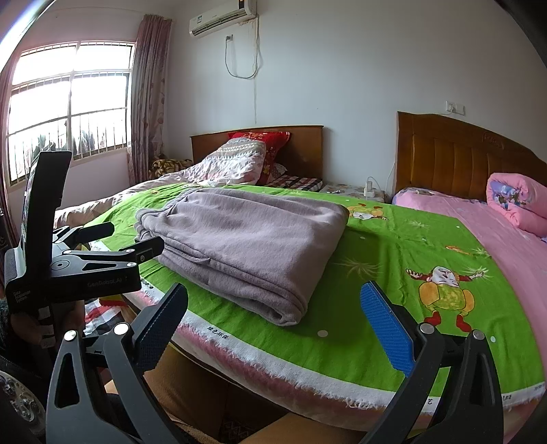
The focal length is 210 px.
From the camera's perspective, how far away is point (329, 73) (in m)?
1.374

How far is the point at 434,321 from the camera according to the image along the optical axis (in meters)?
0.169

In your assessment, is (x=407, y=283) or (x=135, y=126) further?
(x=135, y=126)

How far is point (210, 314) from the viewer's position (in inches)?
8.10

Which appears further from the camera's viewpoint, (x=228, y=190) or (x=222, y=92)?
(x=222, y=92)

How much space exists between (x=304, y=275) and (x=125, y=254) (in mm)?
161

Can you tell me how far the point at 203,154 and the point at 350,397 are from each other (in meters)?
2.390

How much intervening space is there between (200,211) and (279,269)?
0.180 meters

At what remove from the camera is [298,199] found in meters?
0.390

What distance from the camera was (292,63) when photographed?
1.453 metres

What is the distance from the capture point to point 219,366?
6.57 inches

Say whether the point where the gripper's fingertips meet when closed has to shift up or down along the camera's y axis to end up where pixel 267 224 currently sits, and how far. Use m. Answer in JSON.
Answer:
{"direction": "up", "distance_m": 0.039}

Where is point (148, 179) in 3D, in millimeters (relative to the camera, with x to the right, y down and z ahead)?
(-1398, -518, 2013)

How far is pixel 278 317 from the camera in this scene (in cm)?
18.6

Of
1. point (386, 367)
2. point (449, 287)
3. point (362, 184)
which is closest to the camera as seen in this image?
point (386, 367)

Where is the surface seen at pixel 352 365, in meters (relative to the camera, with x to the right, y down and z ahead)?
(0.067, 0.119, 0.144)

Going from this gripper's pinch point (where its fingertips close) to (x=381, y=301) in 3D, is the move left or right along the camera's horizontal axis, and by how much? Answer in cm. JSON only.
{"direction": "right", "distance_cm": 4.9}

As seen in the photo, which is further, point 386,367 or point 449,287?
point 449,287

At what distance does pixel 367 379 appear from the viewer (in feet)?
0.419

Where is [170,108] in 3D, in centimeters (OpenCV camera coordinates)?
(-131.6, -149.3, 213.8)

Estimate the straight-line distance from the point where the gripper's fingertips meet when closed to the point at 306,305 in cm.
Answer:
6.8

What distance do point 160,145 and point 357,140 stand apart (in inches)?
86.70

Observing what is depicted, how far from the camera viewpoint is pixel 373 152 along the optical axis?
58.60 inches

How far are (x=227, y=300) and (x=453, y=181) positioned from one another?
166.4cm

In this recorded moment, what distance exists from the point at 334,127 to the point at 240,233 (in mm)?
1609

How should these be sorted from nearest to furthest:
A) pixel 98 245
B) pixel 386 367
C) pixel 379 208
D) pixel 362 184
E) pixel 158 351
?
pixel 158 351 → pixel 386 367 → pixel 98 245 → pixel 379 208 → pixel 362 184

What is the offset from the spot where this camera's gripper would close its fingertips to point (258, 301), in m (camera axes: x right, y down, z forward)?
(-0.016, 0.032, 0.055)
